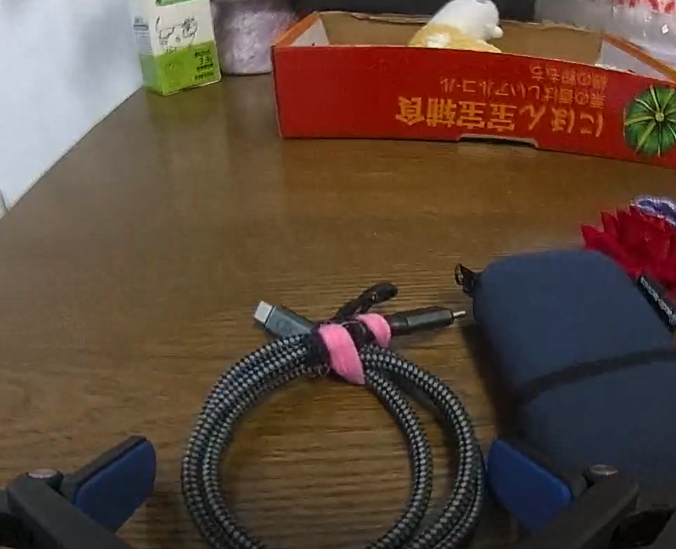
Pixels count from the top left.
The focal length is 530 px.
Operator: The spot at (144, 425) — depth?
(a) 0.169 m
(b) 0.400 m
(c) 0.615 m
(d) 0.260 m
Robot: a
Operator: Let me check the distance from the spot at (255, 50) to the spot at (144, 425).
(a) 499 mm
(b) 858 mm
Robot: a
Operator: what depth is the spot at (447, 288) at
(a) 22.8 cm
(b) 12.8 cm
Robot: a
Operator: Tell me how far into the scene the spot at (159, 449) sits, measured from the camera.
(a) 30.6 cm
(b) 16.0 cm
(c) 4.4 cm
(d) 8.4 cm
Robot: b
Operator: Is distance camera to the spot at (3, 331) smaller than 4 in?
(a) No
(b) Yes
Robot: a
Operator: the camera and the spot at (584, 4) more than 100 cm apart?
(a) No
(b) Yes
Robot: a
